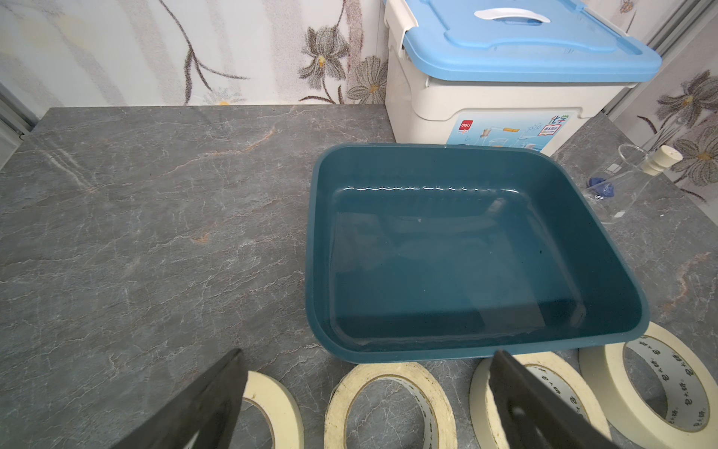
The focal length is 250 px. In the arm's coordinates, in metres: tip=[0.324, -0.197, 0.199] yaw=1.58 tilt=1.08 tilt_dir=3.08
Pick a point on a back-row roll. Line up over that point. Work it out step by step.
Back-row roll: at (342, 397)
Spot straight below the gripper: (343, 388)
Offset right in the image ≈ -0.001 m
Offset up in the image ≈ -0.006 m
Image right, in the arm's axes = (cos(yaw), sin(yaw)) = (cos(1.58), sin(1.58)) = (-0.009, 1.000)
Image up, in the arm's axes = (-sin(yaw), cos(yaw)) = (-1.000, -0.009)
Move = offset right × image right + offset up × image up = -0.001 × (-0.009, 1.000) + (-0.006) × (-1.000, -0.009) = (0.006, -0.001) m
Target = tip + move = (0.324, -0.197) + (0.006, -0.001) = (0.330, -0.198) m
Length of the move = √(0.006² + (-0.001)²) = 0.006 m
Lined up to begin with (within 0.02 m)? 0.006 < 0.02, so yes
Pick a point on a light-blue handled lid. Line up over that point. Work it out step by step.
Light-blue handled lid: at (505, 50)
Spot straight below the gripper: (343, 388)
Offset right in the image ≈ 0.161 m
Offset up in the image ≈ 0.298 m
Image right, in the arm's axes = (cos(yaw), sin(yaw)) = (cos(1.58), sin(1.58)) = (-0.009, 1.000)
Image up, in the arm's axes = (-sin(yaw), cos(yaw)) = (-1.000, -0.009)
Move = offset right × image right + offset up × image up = 0.161 × (-0.009, 1.000) + 0.298 × (-1.000, -0.009) = (-0.299, 0.158) m
Target = tip + move = (0.324, -0.197) + (-0.299, 0.158) = (0.025, -0.039) m
Length of the move = √((-0.299)² + 0.158²) = 0.338 m
Lined up to begin with (within 0.02 m)? 0.338 ≥ 0.02, so no
